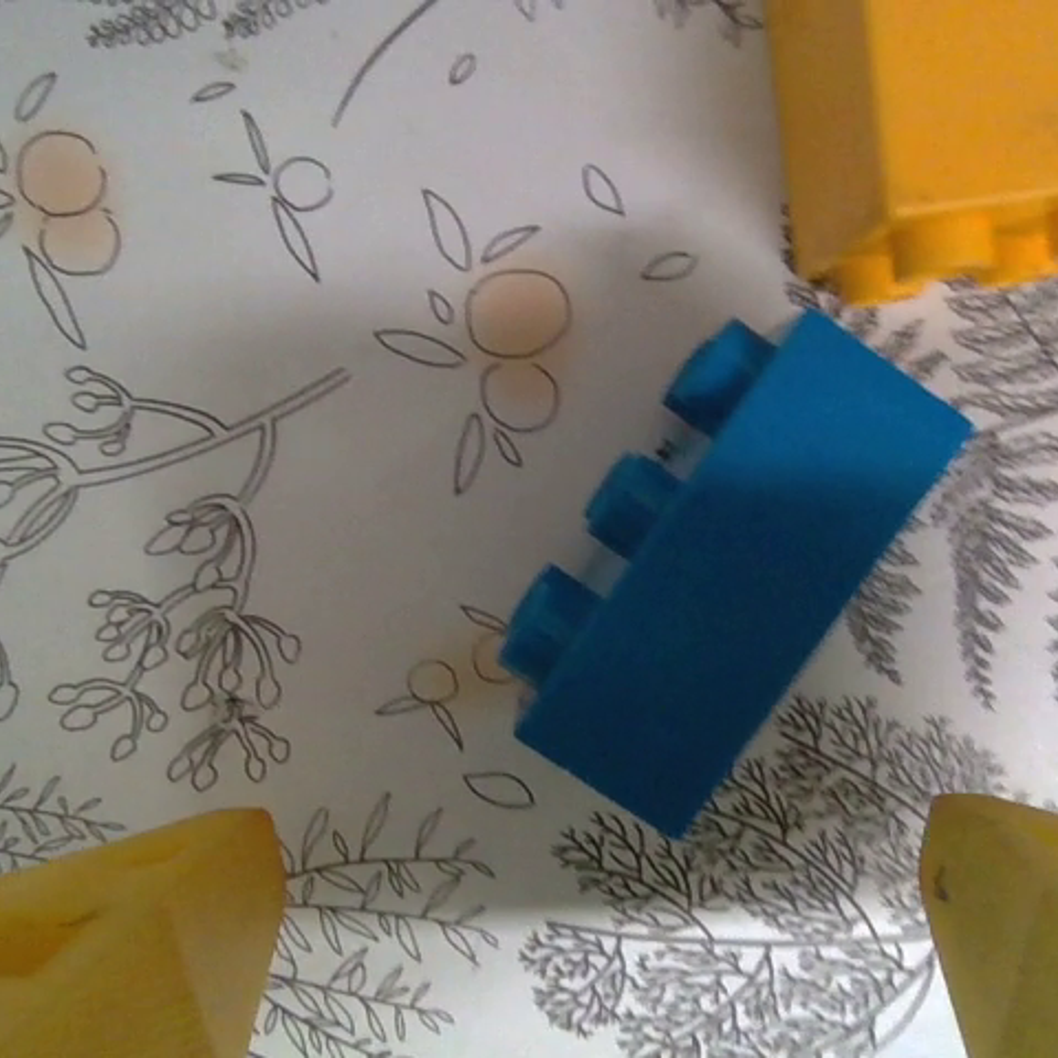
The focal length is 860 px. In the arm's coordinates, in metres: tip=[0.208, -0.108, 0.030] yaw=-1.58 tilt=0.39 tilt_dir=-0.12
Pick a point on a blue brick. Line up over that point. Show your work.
Blue brick: at (657, 677)
Where the gripper would land: (593, 782)
Offset right in the picture ≈ 0.005 m
Offset up in the picture ≈ 0.021 m
Picture right, in the arm's axes = (cos(yaw), sin(yaw)) = (cos(-1.58), sin(-1.58)) = (-0.009, -1.000)
Picture up, in the arm's axes = (-sin(yaw), cos(yaw)) = (1.000, -0.009)
Move = offset right × picture right + offset up × picture up = 0.005 × (-0.009, -1.000) + 0.021 × (1.000, -0.009) = (0.021, -0.005) m
Goal = tip + move = (0.208, -0.108) + (0.021, -0.005) = (0.229, -0.113) m
Length of the move = √(0.021² + (-0.005)²) = 0.022 m
Lined up to begin with (within 0.02 m)? 0.022 ≥ 0.02, so no
